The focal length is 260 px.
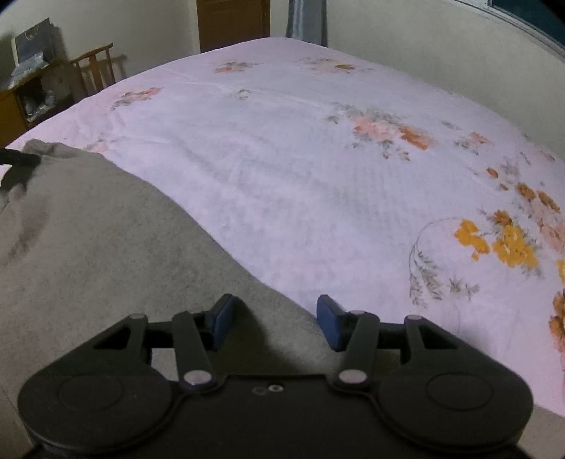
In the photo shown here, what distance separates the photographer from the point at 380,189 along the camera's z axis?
22.5 cm

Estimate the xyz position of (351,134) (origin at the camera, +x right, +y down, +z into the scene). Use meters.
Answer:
(0.091, -0.132, 0.293)

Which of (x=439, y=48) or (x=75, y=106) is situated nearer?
(x=75, y=106)

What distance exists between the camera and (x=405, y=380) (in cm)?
5.2

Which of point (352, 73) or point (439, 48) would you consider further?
point (439, 48)

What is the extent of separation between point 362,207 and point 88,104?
678mm

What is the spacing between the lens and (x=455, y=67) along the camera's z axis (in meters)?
0.75

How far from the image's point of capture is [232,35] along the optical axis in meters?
1.42

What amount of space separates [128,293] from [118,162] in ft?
0.73

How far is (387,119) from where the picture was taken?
33.3 cm

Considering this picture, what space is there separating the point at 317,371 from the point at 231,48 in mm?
940

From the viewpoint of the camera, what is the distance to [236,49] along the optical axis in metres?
0.69

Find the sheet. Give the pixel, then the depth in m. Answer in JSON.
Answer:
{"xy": [318, 159], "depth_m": 0.256}

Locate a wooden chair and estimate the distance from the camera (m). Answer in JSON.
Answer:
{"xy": [95, 69], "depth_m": 1.194}

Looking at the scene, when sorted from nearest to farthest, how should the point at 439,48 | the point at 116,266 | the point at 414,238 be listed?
the point at 116,266
the point at 414,238
the point at 439,48

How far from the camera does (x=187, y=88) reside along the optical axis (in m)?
0.45

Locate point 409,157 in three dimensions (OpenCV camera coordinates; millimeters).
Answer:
(153, -98, 265)

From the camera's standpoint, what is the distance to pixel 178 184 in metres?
0.23

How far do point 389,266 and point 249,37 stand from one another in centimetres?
184.5
